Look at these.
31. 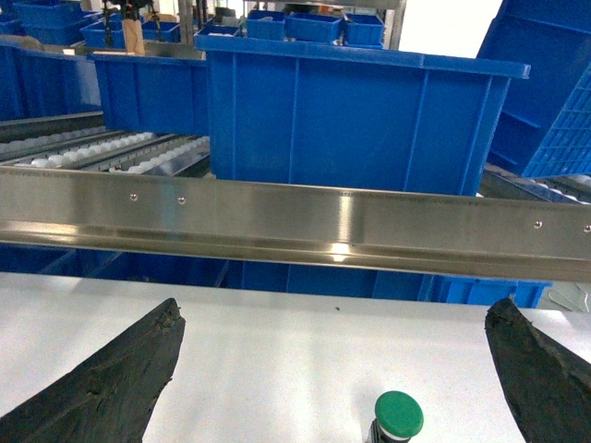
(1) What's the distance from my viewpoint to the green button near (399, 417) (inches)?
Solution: 11.1 inches
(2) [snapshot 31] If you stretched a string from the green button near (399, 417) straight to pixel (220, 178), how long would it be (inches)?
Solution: 12.2 inches
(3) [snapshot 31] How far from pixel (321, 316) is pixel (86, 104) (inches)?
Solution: 36.7 inches
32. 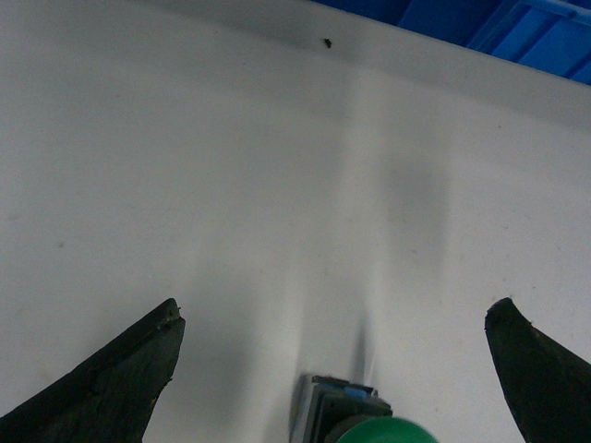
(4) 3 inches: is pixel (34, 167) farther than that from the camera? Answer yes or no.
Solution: Yes
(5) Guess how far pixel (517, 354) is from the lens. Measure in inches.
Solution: 3.4 inches
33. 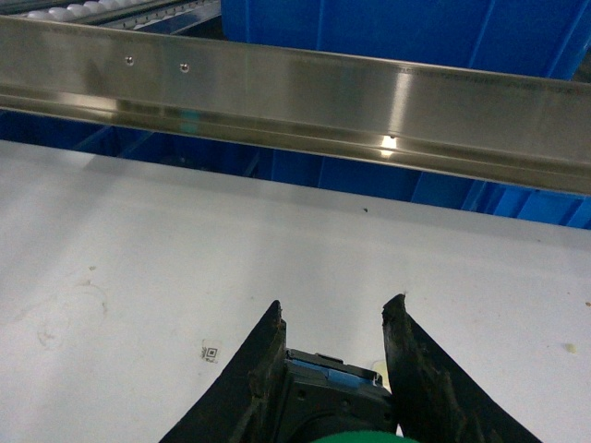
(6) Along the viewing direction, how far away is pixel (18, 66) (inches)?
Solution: 14.9 inches
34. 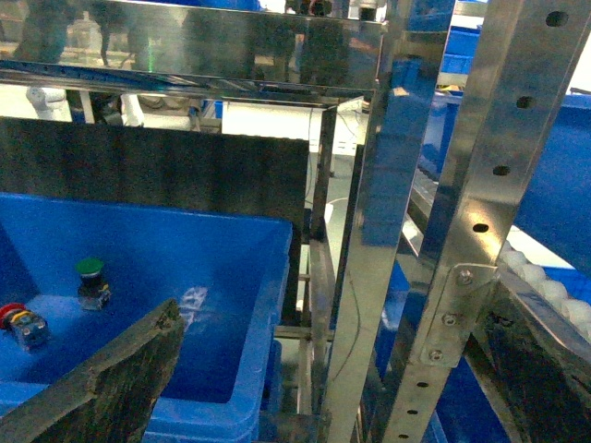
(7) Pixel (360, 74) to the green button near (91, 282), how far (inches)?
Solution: 19.9 inches
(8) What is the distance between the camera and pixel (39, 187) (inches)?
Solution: 21.4 inches
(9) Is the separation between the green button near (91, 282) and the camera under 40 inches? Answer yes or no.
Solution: Yes
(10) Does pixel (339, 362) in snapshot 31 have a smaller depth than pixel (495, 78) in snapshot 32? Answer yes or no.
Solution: No
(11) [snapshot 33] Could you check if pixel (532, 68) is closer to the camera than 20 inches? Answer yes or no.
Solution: Yes
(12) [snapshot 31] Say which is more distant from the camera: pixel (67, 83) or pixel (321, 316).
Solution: Pixel (67, 83)
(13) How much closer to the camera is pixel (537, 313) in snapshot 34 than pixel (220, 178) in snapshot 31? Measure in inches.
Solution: 6.4 inches
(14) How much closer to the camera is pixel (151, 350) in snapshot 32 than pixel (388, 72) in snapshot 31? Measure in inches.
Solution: 11.6 inches
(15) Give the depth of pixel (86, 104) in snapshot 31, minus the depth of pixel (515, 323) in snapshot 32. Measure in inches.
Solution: 36.4 inches
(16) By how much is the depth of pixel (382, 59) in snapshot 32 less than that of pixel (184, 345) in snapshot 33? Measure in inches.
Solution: 4.1 inches
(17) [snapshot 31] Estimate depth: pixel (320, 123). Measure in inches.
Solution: 16.0 inches
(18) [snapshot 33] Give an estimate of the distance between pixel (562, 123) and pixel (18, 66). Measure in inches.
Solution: 20.6 inches
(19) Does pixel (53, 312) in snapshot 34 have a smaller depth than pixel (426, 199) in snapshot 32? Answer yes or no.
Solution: No
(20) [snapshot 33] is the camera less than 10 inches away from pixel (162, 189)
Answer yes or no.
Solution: No
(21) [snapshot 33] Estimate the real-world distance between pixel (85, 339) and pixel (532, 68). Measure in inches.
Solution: 17.8 inches
